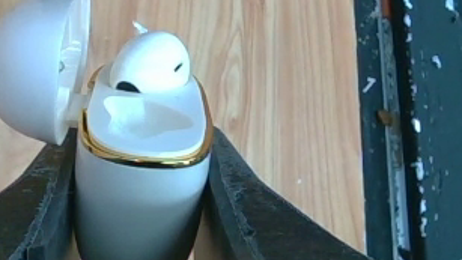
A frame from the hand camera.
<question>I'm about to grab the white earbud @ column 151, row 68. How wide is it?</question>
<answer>around 15 mm</answer>
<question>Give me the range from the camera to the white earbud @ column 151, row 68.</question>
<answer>around 124 mm</answer>
